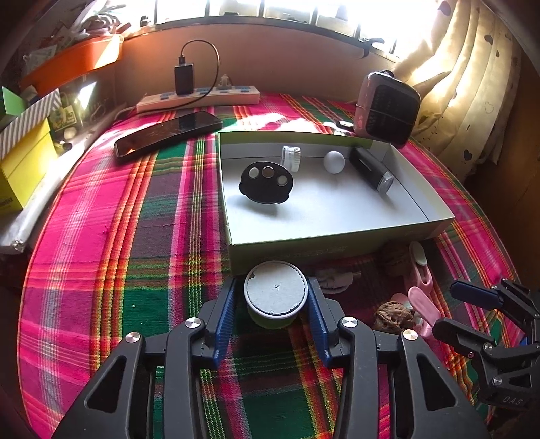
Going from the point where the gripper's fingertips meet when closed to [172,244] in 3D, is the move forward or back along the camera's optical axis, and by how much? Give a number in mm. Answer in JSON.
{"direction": "forward", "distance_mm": 20}

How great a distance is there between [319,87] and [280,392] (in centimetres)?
65.2

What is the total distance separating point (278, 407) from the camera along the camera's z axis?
0.293 feet

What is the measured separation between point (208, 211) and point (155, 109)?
0.32 meters

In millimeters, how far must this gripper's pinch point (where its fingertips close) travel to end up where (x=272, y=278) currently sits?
20

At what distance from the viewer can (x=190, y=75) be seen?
0.31m

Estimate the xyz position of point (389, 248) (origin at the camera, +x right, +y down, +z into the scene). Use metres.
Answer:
(0.098, 0.016, 0.149)

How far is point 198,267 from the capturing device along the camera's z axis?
14.2 cm

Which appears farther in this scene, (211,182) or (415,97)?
(415,97)

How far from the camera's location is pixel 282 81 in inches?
18.30

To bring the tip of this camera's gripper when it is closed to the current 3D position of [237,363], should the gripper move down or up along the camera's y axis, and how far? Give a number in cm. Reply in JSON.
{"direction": "down", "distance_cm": 4.6}

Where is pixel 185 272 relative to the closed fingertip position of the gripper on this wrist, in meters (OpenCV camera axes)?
(-0.060, -0.004, 0.008)

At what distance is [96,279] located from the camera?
0.12 metres

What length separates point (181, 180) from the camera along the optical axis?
0.649ft

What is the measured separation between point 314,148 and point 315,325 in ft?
0.69

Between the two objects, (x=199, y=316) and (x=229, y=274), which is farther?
(x=229, y=274)

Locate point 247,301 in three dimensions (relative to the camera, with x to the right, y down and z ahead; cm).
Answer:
(-1.2, 3.6, 10.1)

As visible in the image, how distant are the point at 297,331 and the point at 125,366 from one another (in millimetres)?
103

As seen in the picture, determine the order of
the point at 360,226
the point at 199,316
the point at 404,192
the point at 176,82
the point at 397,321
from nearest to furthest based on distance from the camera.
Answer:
the point at 199,316
the point at 397,321
the point at 360,226
the point at 404,192
the point at 176,82

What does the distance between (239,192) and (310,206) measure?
0.222 ft

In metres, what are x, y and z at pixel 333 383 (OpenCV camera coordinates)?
(0.040, 0.097, 0.100)

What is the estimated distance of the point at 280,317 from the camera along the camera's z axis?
95 mm

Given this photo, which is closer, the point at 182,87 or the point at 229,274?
the point at 229,274

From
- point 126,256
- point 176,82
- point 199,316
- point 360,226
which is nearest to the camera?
point 199,316

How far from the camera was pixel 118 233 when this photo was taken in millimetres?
149

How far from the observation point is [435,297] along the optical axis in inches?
5.67

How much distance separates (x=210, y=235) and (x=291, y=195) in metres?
0.09
